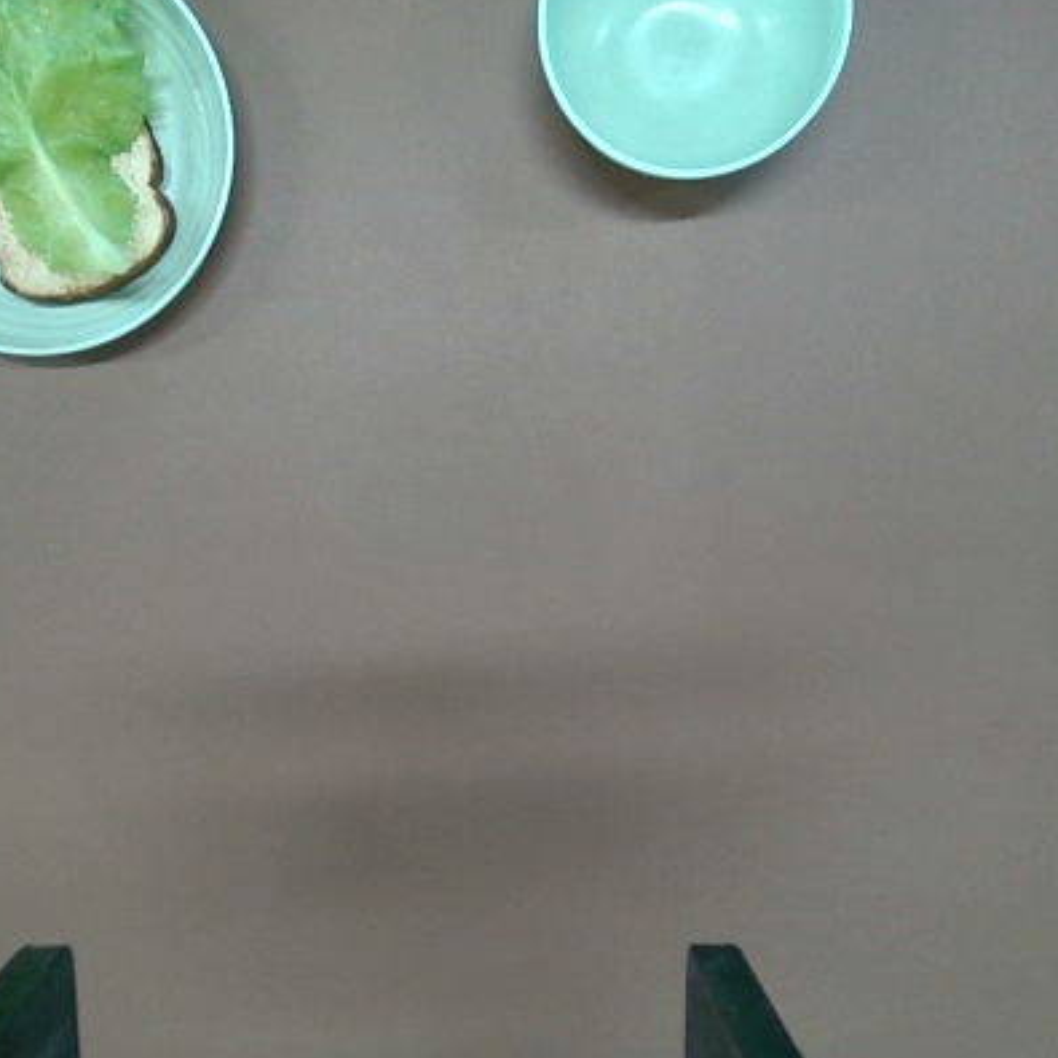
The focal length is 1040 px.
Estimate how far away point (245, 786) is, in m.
0.557
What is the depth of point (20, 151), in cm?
47.8
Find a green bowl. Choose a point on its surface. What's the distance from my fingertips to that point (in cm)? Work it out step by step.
Where the fingertips would meet: at (385, 969), depth ≈ 16.4 cm
Green bowl: at (689, 36), depth ≈ 48.7 cm
Forward = object depth − fingertip depth = 48.7 − 16.4 = 32.3 cm
Right of the fingertips ≈ 12.3 cm
Down from the fingertips ≈ -31.8 cm
Straight-line distance = √(forward² + right² + down²) = √(32.3² + 12.3² + (-31.8)²) = 47.0 cm
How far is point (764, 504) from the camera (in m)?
0.526
